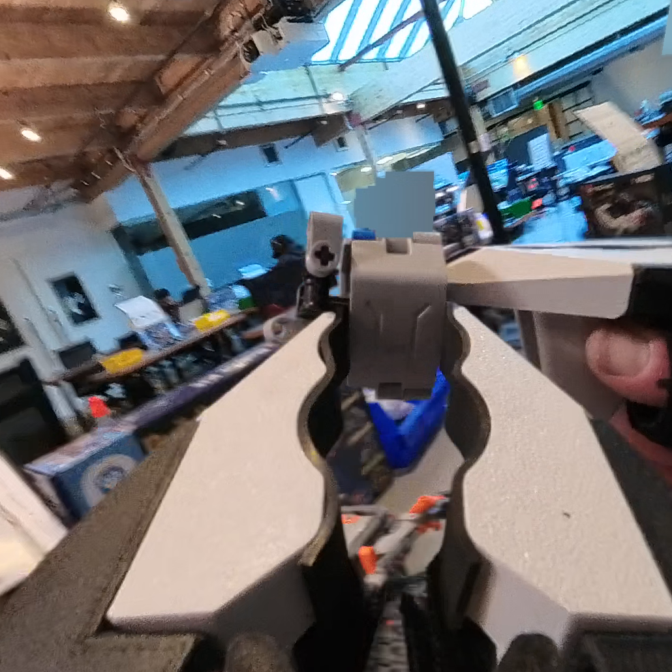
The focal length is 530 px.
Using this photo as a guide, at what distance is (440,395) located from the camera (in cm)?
76.3

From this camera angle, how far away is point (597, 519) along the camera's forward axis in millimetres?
69

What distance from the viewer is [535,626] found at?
0.195ft

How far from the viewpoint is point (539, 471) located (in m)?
0.078

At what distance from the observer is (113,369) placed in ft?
14.654

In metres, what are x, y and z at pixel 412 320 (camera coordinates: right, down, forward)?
(0.020, -0.003, 0.132)

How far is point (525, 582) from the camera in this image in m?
0.062

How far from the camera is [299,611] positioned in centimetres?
7.0

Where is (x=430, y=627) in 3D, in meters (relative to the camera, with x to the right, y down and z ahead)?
(0.033, 0.098, 0.167)

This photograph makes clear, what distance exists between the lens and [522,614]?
61mm

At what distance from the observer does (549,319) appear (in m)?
0.155
